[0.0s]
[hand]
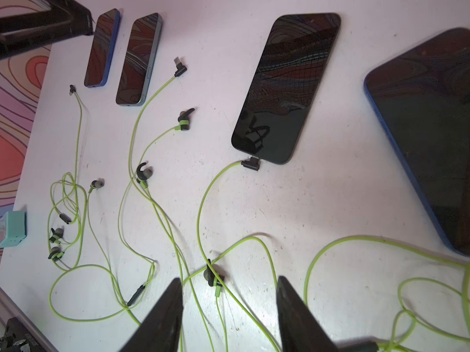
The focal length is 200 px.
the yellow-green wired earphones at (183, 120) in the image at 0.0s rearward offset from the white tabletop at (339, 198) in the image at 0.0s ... 8.5 centimeters
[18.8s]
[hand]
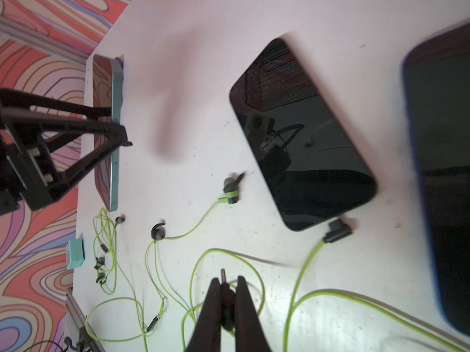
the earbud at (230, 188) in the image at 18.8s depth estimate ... 20.4 centimeters
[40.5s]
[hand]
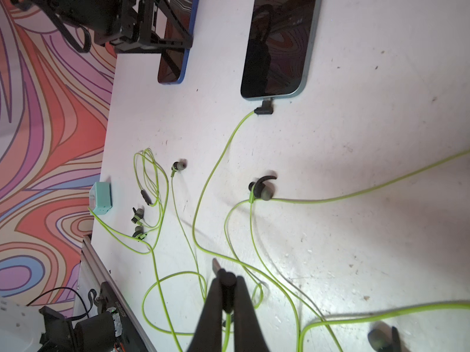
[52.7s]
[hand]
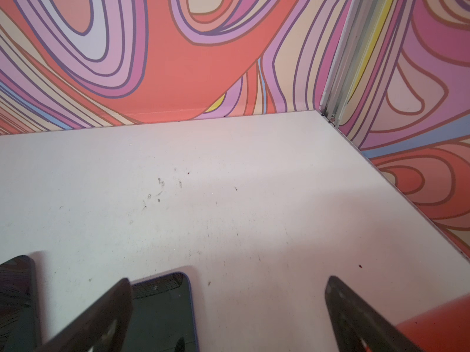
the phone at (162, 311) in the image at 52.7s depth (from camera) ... 15.5 centimeters
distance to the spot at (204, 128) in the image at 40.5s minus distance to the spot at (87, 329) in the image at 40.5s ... -6.5 centimeters
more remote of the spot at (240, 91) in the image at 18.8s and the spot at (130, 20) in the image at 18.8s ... the spot at (130, 20) in the image at 18.8s
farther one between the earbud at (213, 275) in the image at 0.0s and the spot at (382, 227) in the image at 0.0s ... the earbud at (213, 275) in the image at 0.0s
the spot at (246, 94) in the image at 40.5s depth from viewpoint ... 21.8 centimeters
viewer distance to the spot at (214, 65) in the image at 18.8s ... 24.2 centimeters
